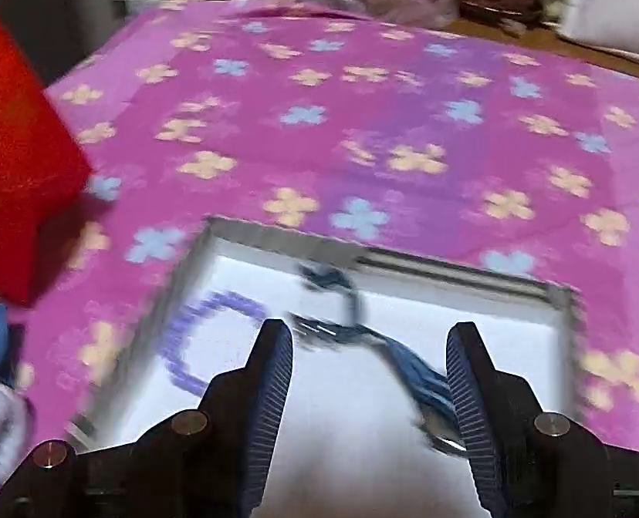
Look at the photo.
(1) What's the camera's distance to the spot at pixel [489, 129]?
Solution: 41.7 cm
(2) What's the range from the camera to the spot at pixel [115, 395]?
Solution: 22.2 cm
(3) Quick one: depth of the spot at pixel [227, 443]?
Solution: 8.2 cm
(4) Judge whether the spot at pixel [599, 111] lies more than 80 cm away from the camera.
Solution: nope
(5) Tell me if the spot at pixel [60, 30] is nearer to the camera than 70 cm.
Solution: nope
